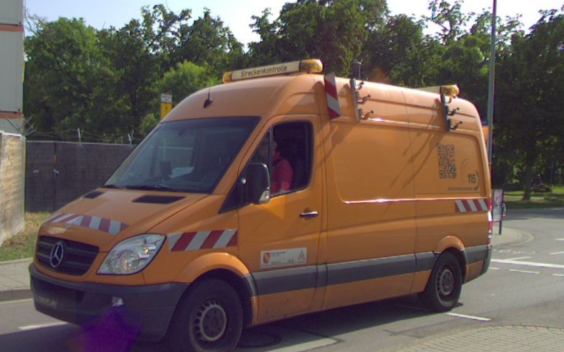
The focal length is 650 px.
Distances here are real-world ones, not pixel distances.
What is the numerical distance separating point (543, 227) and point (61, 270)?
19.8 m

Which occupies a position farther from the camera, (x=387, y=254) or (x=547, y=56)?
(x=547, y=56)

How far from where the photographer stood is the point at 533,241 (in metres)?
17.5

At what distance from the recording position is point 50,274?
5705mm

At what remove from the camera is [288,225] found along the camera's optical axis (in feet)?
19.7

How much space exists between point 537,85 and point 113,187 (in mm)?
41409

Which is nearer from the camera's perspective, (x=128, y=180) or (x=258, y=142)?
(x=258, y=142)

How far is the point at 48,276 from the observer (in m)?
5.81

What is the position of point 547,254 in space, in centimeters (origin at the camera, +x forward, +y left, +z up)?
(1439, -539, -157)

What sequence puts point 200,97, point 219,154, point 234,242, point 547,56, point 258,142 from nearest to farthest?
point 234,242
point 258,142
point 200,97
point 219,154
point 547,56

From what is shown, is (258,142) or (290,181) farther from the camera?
(290,181)

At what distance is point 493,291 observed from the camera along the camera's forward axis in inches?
373

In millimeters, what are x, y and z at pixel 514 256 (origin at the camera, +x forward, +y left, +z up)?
(13870, -4571, -1557)

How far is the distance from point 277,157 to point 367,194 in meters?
1.03

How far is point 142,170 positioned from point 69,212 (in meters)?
0.96

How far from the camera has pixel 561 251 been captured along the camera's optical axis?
15177 mm

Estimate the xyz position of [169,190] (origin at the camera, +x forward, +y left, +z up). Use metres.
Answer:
(5.62, 0.99, -0.12)

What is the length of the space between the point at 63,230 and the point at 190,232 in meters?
1.32

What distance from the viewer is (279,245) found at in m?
5.91

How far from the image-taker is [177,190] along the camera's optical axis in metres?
5.58

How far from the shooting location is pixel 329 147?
21.4 ft

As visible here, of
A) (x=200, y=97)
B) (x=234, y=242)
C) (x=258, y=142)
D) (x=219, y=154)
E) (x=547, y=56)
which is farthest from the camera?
(x=547, y=56)

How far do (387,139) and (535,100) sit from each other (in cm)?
3772
